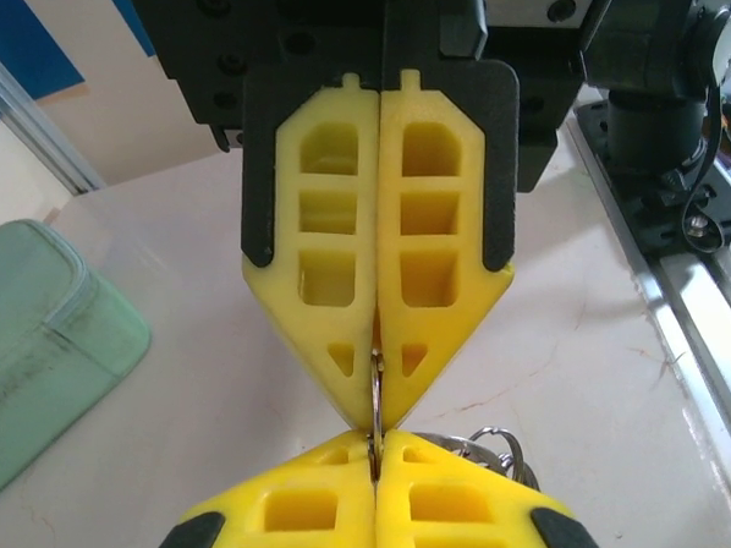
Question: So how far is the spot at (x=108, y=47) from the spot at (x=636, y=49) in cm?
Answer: Around 66.2 centimeters.

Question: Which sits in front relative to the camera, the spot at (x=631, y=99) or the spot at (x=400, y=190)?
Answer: The spot at (x=400, y=190).

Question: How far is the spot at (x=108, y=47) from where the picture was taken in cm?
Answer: Around 66.1 centimeters.

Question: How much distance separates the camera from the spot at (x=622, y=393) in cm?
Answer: Around 26.9 centimeters.

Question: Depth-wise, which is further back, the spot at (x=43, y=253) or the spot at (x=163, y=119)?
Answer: The spot at (x=163, y=119).

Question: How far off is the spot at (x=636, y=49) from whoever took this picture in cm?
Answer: Around 28.8 centimeters.

